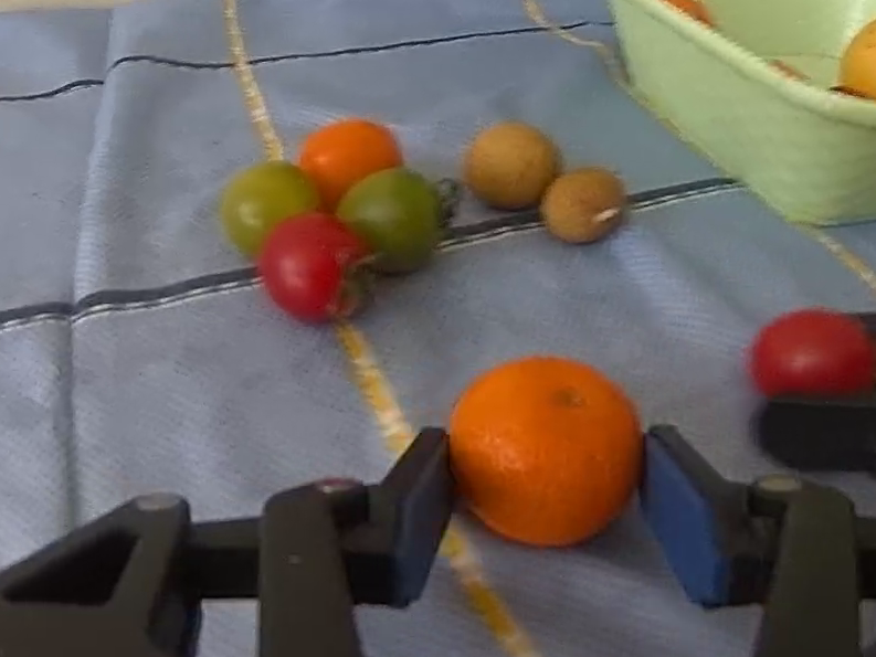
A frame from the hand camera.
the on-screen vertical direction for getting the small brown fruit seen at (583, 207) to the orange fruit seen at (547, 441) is down
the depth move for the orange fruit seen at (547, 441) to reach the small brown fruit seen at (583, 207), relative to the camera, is farther
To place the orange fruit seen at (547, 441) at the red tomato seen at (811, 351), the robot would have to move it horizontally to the right in the image.
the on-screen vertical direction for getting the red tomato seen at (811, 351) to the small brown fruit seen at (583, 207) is up
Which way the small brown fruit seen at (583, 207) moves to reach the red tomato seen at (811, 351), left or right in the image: right.
